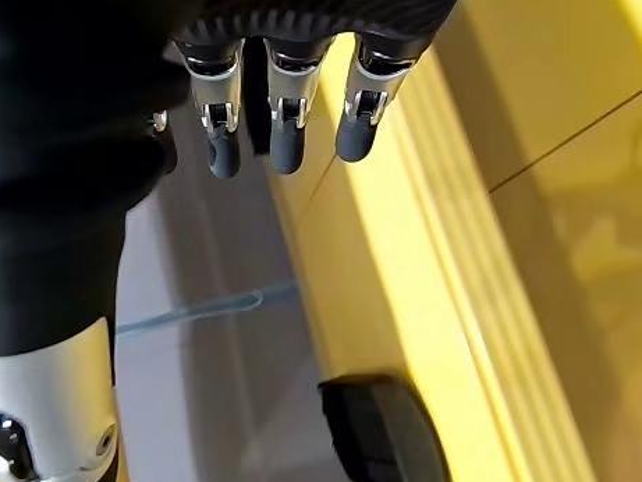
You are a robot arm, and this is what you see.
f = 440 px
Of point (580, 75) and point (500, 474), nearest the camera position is point (500, 474).
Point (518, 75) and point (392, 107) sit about 39.0 cm from each other.
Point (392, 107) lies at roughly 25.8 cm from the camera.
